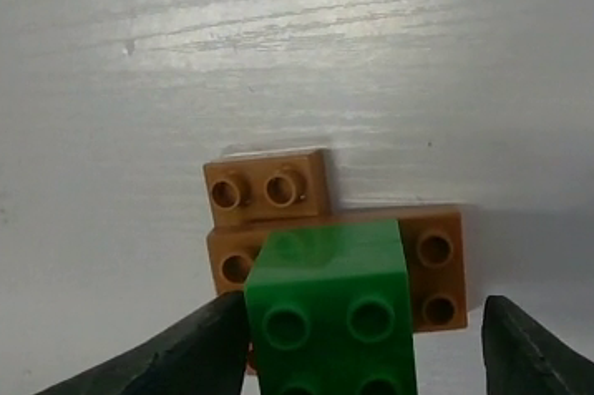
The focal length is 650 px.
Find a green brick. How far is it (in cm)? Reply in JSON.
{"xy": [327, 291], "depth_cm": 12.4}
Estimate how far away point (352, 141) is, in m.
0.171
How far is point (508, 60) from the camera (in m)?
0.155
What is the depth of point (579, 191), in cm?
16.0
